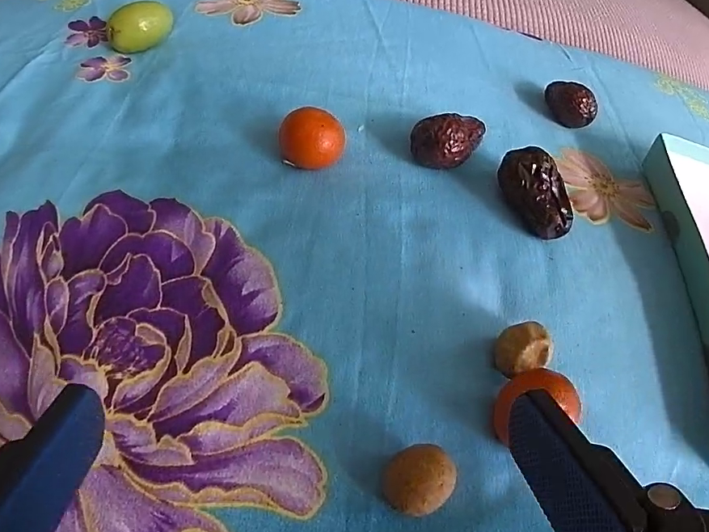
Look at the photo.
Suppose the picture is reflected across a vertical line. Would the tiny orange fruit at (314, 139) then sit to the left or right of the small brown round fruit at (421, 471)?
[A] right [B] left
[A]
Suppose the image were accidentally flipped top-to-bottom. On which side of centre would the flowered blue cloth at (52, 209) then be, left or right?
[A] right [B] left
[B]
If a banner gradually covered the image from the bottom up, which of the small brown round fruit at (421, 471) or the tiny orange fruit at (314, 139) would be hidden first?
[A] the small brown round fruit [B] the tiny orange fruit
[A]
Ranking the objects by how close they appear to the image's bottom edge, closest first, does the tiny orange fruit at (314, 139) rank above the small brown round fruit at (421, 471)?
[A] yes [B] no
[B]
In a camera coordinate system whose z axis points into the scene, would the tiny orange fruit at (314, 139) sit at a higher z than the small brown round fruit at (421, 471)?
[A] no [B] yes
[B]
Sorting objects by depth in ascending order, with depth measured from the camera, which comes last, the tiny orange fruit at (314, 139) or the small brown round fruit at (421, 471)?
[A] the tiny orange fruit [B] the small brown round fruit
[A]
